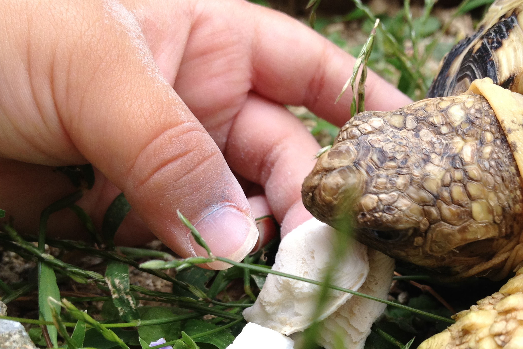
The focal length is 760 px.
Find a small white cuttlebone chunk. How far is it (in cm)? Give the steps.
Position in the image: (310, 264)
Edge pixels: (260, 325), (356, 242)
Apparent size = √((356 − 260)² + (325 − 242)²) = 127 px
True size ≈ 2.2 cm
Distance = focal length × true size ÷ apparent size = 760 × 2.2 ÷ 127 = 13.2 cm
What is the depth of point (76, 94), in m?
0.134
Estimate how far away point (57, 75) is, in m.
0.134
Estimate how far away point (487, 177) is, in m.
0.129
